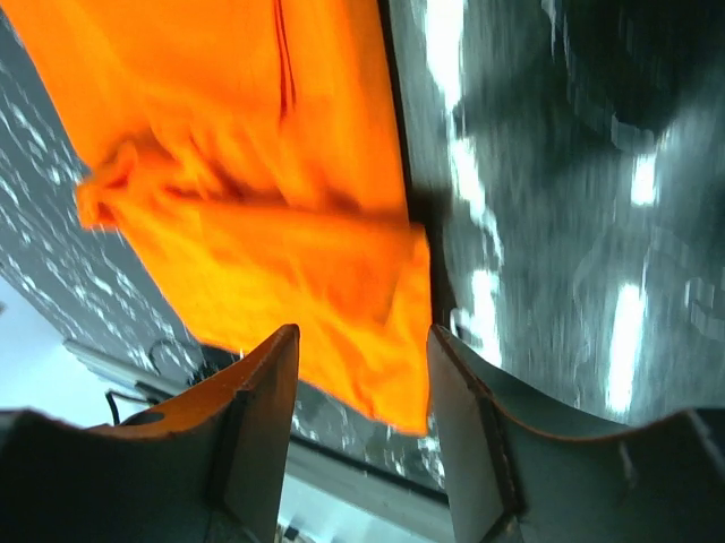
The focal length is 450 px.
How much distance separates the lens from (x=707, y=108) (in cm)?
11.5

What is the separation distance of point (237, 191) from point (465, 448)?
0.550 ft

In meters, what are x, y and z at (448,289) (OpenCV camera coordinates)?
(0.038, 0.006, 0.210)

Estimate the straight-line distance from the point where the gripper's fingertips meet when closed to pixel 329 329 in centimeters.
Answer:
10.4

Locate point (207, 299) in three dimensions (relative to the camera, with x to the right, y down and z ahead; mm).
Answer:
(-111, 16, 308)

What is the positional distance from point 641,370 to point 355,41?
0.568 feet

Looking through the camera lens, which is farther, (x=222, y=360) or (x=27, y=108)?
(x=222, y=360)

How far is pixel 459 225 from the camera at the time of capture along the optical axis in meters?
0.181

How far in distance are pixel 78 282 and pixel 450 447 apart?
50.3 centimetres

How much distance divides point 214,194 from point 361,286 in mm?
88

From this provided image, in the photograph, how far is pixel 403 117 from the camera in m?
0.159

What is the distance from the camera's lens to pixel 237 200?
0.216m

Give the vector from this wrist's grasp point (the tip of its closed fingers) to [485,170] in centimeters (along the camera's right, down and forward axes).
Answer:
(4.4, -5.7, 0.9)

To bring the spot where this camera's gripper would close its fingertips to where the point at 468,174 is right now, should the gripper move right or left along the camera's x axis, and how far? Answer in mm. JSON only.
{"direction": "right", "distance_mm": 39}

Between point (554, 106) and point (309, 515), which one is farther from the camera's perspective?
point (309, 515)

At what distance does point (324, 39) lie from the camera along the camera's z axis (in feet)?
0.471

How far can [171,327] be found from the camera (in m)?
0.436

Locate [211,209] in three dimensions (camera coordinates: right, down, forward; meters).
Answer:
(-0.077, -0.033, 0.220)

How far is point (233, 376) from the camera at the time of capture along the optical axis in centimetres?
9.9

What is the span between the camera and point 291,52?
0.152 meters

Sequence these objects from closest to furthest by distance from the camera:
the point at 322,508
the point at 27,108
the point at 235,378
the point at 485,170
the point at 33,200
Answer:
1. the point at 235,378
2. the point at 485,170
3. the point at 27,108
4. the point at 33,200
5. the point at 322,508

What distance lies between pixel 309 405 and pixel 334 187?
0.882ft

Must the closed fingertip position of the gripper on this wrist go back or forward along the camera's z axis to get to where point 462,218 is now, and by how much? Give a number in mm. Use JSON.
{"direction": "forward", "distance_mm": 28}

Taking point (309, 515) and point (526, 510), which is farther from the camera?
point (309, 515)

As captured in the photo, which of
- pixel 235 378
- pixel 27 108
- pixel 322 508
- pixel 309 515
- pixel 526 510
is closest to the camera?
pixel 526 510

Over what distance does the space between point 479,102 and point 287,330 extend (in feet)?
0.313

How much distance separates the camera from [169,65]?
0.176 meters
